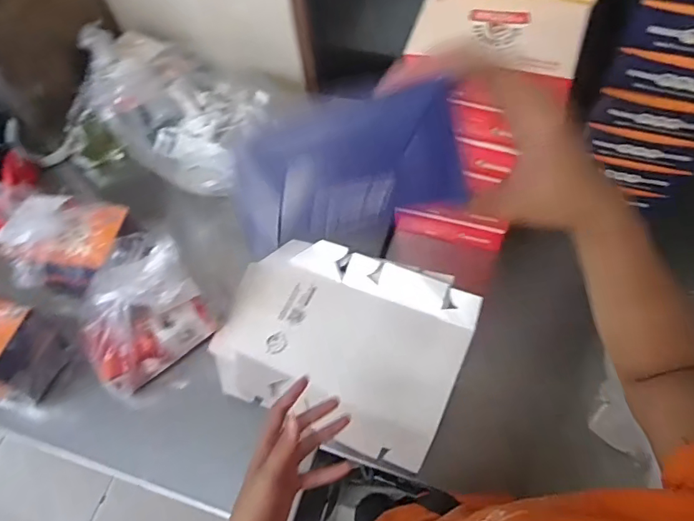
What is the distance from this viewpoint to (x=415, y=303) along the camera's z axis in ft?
2.515

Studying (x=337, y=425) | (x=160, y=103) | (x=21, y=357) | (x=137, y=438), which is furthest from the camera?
(x=160, y=103)

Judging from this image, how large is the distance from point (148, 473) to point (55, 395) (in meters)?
0.223

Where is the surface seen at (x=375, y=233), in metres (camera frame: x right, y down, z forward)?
(0.049, -0.046, 0.843)

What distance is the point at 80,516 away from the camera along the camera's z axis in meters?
1.374

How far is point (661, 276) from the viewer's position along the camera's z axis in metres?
0.341

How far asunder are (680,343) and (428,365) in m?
0.401

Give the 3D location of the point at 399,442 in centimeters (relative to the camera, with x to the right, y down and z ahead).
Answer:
(7.2, 24.9, 66.8)

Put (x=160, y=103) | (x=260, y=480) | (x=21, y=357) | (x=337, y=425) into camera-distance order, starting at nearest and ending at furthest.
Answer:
(x=260, y=480) < (x=337, y=425) < (x=21, y=357) < (x=160, y=103)

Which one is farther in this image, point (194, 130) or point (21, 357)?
point (194, 130)

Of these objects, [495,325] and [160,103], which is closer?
[495,325]

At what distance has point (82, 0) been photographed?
0.990 metres

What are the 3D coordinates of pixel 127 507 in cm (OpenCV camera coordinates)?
(-65.5, 73.7, 145.5)

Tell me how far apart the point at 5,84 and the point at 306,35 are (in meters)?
0.544

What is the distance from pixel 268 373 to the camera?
2.488 feet

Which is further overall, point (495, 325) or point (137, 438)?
point (137, 438)

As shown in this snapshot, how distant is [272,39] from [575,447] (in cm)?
88.7

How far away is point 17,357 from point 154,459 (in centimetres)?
31.2

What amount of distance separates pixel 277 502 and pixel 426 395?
308 mm

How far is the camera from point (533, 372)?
29.70 inches

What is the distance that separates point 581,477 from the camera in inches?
27.74

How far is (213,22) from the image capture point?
0.983 meters

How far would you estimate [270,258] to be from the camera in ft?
2.769
